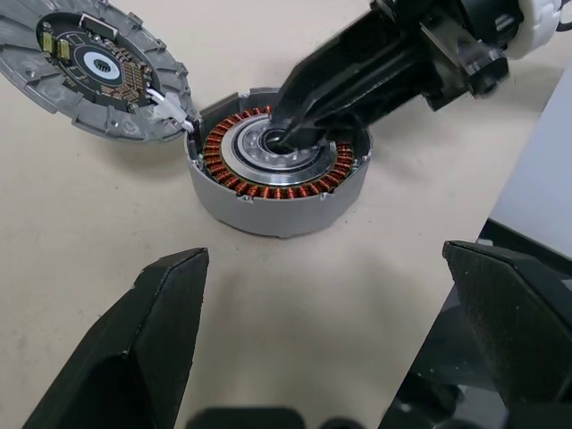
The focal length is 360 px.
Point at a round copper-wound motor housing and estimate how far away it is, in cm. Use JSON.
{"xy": [263, 192], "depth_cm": 15.5}
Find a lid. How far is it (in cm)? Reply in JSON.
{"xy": [82, 58], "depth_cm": 15.4}
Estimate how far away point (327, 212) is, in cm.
16.1
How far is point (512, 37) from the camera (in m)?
0.137
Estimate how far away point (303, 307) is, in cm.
14.5
